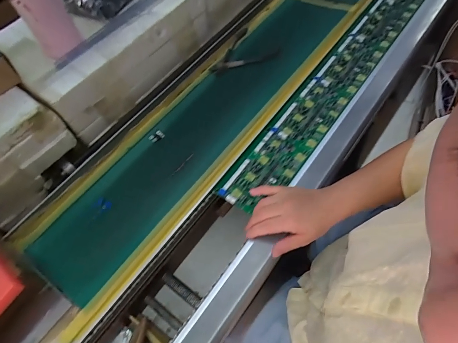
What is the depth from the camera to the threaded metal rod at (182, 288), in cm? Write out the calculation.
Edge pixels: (163, 275), (200, 304)
Real span across the line of sight ≈ 7.8 cm
Apparent span = √((200 - 163)² + (304 - 275)²) = 47 px
Focal length ≈ 290 px
Depth = focal length × real span / apparent span = 290 × 7.8 / 47 = 48.1 cm
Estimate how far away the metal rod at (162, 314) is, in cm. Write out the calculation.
Edge pixels: (146, 297), (180, 327)
Real span across the line of sight ≈ 7.6 cm
Apparent span = √((180 - 146)² + (327 - 297)²) = 45 px
Depth = focal length × real span / apparent span = 290 × 7.6 / 45 = 49.0 cm
